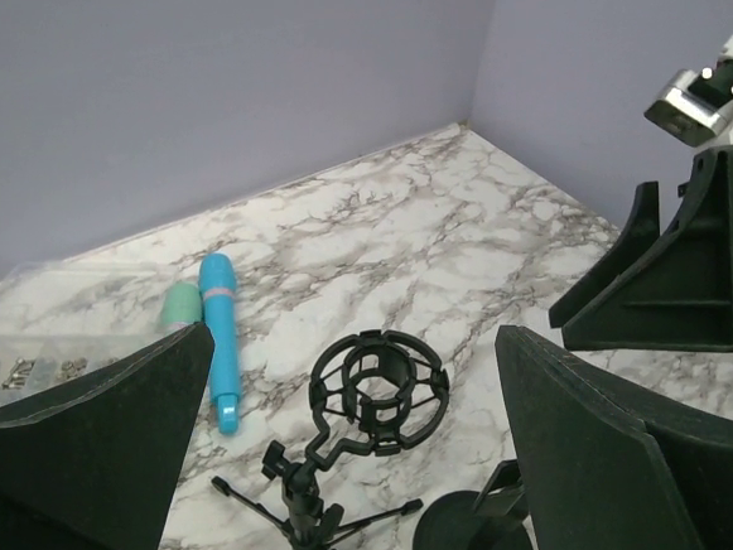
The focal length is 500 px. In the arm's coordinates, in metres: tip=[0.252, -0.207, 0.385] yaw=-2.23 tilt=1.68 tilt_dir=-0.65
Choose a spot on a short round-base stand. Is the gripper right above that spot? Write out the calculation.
Short round-base stand: pixel (468, 532)
Spot straight below the gripper: below the image
Gap right in the image ≈ 0.117 m
Gap up in the image ≈ 0.065 m
Image right, in the arm's axes = (cos(yaw), sin(yaw)) = (cos(-2.23), sin(-2.23)) = (-0.612, -0.790)
Image up, in the arm's axes = (-sin(yaw), cos(yaw)) = (0.790, -0.612)
Move = gap right · image right + gap up · image up = 0.117 · (-0.612, -0.790) + 0.065 · (0.790, -0.612) = (-0.020, -0.132) m
Goal = tip + move = (0.252, -0.207) + (-0.020, -0.132) = (0.232, -0.339) m
Distance to move = √((-0.020)² + (-0.132)²) = 0.134 m
Lined up (within 0.02 m)? 0.134 ≥ 0.02, so no
